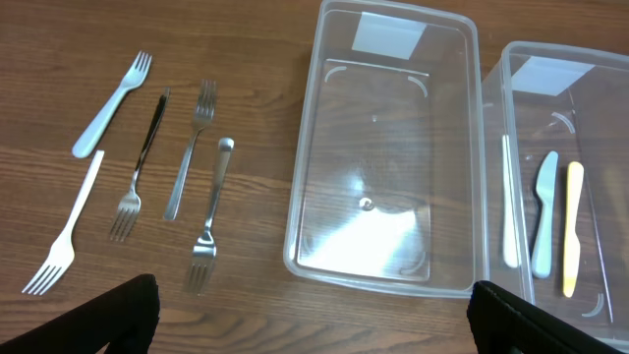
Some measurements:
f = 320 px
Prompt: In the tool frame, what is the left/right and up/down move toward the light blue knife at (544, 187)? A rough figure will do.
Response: In the gripper's frame, pointing the fingers straight at the light blue knife at (544, 187) calls for a shift of 0.30 m right and 0.12 m down.

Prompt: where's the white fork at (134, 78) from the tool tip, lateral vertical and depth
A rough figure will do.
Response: I'd say 0.24 m left, 0.01 m up and 0.36 m forward.

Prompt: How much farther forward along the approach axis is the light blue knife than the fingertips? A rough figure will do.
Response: Estimated 0.29 m.

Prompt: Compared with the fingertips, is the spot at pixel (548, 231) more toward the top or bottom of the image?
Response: The spot at pixel (548, 231) is closer to the top edge than the fingertips.

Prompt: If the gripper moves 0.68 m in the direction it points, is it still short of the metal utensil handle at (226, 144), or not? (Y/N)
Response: N

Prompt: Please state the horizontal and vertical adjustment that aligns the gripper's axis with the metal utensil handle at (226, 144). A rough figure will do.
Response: To center the metal utensil handle at (226, 144) on the tool axis, the gripper moves 0.11 m left and 0.07 m down.

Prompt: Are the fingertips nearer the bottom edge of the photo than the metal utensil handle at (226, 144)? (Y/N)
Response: Y.

